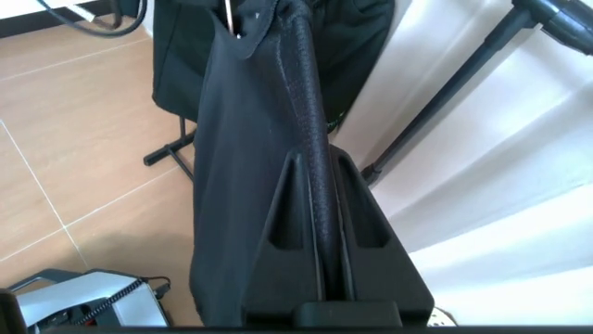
- Determine whether the spot at x=335, y=57 is located at a distance greater than 47 cm from the camera.
= Yes.
- Depth to the spot at x=543, y=280, please. (in centimetres) Leave out the unit.
= 69.3
- How far is the spot at x=56, y=172 from where the picture was taken? (in centimetres) Leave out the unit.
= 116.0
- What's the distance from my viewpoint to the spot at x=104, y=248? (in centimetres) Leave out the unit.
= 108.9
- Say how far the spot at x=104, y=248 is from the spot at x=335, y=57. (in centimetres) Leave out the unit.
= 105.7
